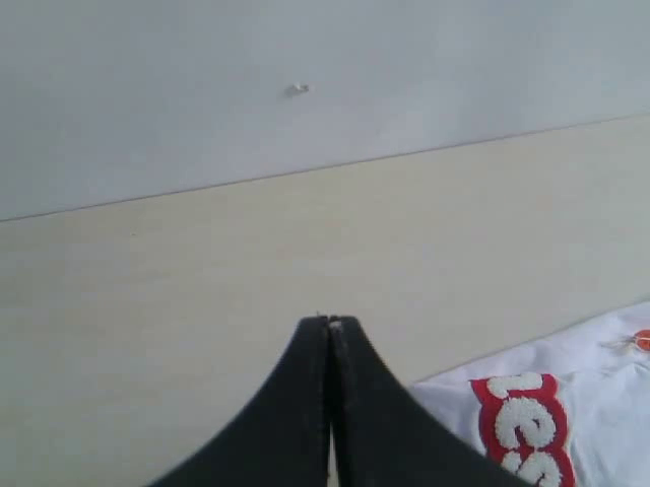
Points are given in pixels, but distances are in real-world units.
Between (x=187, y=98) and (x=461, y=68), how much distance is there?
0.874 feet

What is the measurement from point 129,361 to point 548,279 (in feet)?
1.352

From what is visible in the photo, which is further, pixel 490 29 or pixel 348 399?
pixel 490 29

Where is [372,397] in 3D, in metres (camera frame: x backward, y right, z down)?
(-0.081, 0.008, 0.028)

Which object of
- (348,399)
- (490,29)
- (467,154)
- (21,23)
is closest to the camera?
(348,399)

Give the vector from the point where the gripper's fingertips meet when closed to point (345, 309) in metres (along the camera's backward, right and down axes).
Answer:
(-0.367, 0.020, 0.055)

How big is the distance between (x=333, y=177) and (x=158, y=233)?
0.202 metres

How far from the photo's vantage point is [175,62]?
16.45 inches

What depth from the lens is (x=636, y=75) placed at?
22.35 inches

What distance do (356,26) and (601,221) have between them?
341 mm

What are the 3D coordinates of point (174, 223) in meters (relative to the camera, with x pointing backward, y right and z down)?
(-0.539, -0.160, 0.003)

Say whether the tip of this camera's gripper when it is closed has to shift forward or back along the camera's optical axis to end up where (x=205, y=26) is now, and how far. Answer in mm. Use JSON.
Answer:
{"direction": "forward", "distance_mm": 276}

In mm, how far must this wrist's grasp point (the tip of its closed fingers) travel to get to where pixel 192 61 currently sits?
361

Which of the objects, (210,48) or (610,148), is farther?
(610,148)

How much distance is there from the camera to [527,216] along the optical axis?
549mm

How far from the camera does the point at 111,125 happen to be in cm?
46.0

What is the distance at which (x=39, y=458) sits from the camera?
41.2cm

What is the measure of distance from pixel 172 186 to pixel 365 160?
222 mm

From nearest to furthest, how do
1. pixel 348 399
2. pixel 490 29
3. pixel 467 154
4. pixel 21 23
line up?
pixel 348 399 → pixel 21 23 → pixel 490 29 → pixel 467 154

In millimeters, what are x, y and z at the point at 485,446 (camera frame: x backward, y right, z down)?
(-415, 134, 186)

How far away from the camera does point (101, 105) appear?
439 mm

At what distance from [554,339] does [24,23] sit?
511 mm

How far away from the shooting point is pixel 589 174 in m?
0.582

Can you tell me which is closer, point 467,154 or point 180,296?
point 180,296

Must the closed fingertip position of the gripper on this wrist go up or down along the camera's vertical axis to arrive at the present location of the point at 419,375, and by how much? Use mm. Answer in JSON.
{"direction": "down", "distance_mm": 108}

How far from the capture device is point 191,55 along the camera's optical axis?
1.361 feet

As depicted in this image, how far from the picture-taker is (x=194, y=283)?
19.70 inches
